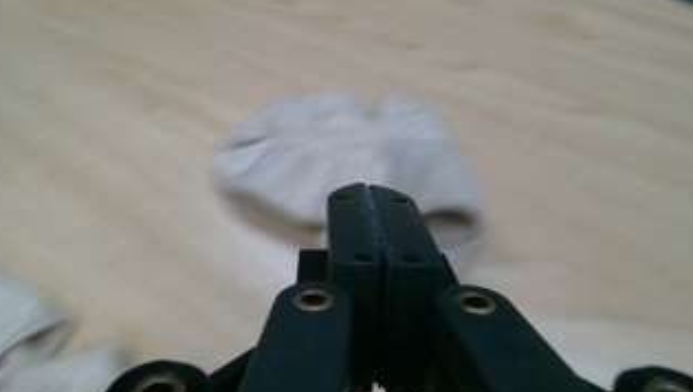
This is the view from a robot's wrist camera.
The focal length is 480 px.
[request] The surface at <86, 327> and the surface at <86, 64>: which is further from the camera?
[reply] The surface at <86, 64>
[request] Distance of the surface at <676, 203> from the lens? Round it.
[reply] 21 cm
[request] Given 15 cm, is the surface at <126, 18> nearer the camera than that? Write 1 for yes and 0 for no.
[reply] 0
